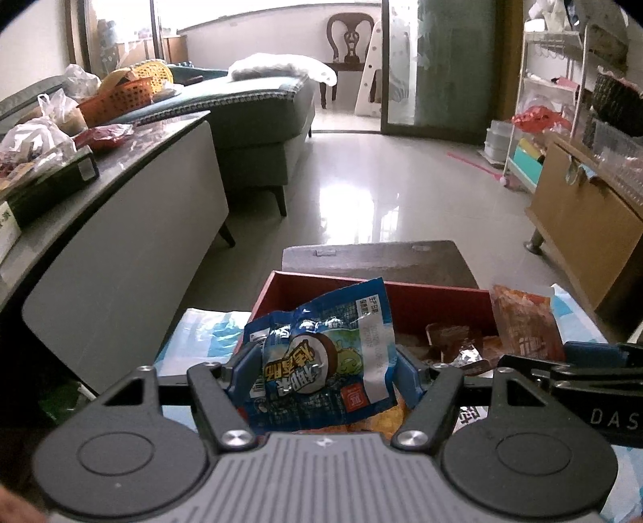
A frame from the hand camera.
- the point at x=123, y=389 range from camera: 7 centimetres
- distance from camera to the point at x=476, y=389: 9 centimetres
- sensor-to-point at x=270, y=201 distance: 101 centimetres
- range the point at x=123, y=389 to the point at x=402, y=178: 122 centimetres
- the point at x=402, y=178 depth estimate: 115 centimetres
